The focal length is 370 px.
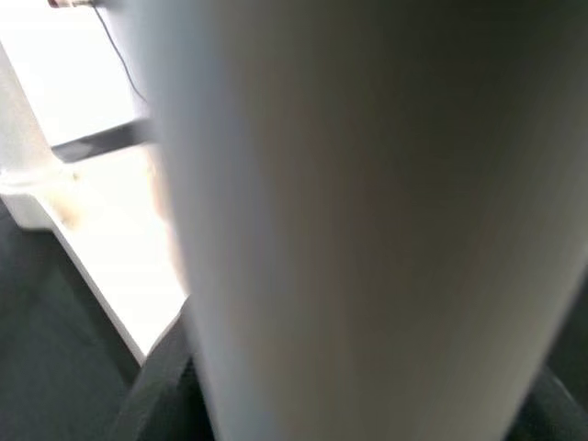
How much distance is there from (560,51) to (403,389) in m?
0.049

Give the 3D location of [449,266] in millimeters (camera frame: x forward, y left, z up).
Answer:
(47, -20, -7)

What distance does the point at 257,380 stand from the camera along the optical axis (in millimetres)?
61

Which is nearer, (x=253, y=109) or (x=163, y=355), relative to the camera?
(x=253, y=109)

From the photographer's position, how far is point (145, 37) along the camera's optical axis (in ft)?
0.152

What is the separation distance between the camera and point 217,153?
49mm

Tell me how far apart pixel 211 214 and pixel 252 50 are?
2.3cm

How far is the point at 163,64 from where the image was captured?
0.157ft

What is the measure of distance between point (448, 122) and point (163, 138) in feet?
0.127

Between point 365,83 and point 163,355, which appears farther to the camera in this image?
point 163,355

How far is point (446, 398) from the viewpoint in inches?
2.32

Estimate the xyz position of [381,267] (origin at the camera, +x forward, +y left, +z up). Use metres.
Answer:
(0.047, -0.011, -0.007)

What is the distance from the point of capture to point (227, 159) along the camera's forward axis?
0.159 feet

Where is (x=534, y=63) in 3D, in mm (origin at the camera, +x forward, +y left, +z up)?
(40, -26, 16)

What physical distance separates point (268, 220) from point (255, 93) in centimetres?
1.6

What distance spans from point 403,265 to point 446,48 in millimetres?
25

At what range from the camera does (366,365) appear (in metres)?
0.055

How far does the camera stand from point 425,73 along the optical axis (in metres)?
0.040

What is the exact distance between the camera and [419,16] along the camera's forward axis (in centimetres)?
3.8
